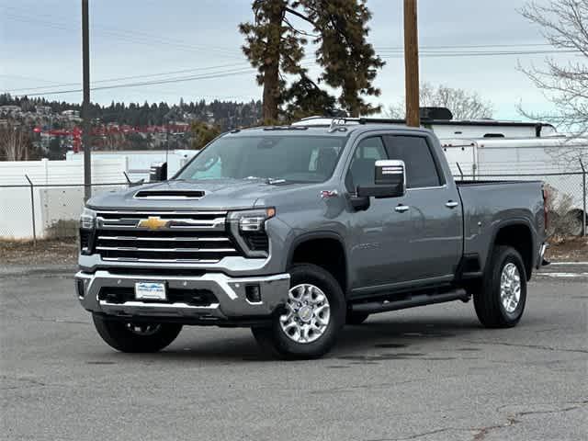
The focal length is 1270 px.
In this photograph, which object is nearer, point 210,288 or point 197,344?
point 210,288

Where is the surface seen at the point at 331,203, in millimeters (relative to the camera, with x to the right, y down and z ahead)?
(331, -151, 11273)

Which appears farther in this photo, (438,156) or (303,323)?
(438,156)

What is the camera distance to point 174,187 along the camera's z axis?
1127 cm

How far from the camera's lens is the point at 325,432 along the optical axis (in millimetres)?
7543

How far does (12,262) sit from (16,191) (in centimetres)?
1296

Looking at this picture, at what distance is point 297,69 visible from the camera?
43531mm

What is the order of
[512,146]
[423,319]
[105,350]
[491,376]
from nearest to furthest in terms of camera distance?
[491,376] < [105,350] < [423,319] < [512,146]

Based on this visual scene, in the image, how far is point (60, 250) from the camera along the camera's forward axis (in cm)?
3106

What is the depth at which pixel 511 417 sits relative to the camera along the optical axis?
804 cm

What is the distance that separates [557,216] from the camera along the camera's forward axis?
29125 millimetres

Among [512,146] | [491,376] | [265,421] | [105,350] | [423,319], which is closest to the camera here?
[265,421]

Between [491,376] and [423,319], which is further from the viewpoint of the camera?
[423,319]

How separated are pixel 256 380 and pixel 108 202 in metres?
2.39

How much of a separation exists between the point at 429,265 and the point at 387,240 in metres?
0.80

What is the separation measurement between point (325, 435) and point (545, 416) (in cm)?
156

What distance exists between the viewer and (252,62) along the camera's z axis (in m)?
43.5

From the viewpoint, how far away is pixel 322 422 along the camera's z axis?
25.9 feet

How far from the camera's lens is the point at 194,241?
34.8 ft

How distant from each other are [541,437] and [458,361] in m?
3.49

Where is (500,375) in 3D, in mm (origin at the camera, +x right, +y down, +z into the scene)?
(1623, 1218, 9961)

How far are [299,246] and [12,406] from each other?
3.26 metres

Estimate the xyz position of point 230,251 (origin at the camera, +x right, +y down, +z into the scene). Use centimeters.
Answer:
(-53, 26, 1055)
